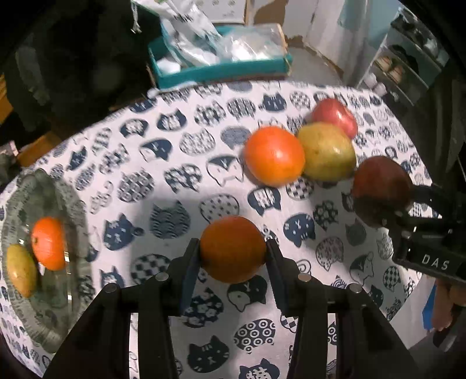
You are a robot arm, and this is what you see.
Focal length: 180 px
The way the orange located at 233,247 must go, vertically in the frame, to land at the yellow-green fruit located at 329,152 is up.
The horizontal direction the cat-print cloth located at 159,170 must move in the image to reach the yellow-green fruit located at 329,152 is right.
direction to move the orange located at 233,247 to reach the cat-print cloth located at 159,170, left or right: left
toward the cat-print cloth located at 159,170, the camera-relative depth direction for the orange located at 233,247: farther
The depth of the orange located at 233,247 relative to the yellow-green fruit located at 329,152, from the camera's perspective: closer.
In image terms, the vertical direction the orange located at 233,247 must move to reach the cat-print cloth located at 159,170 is up.
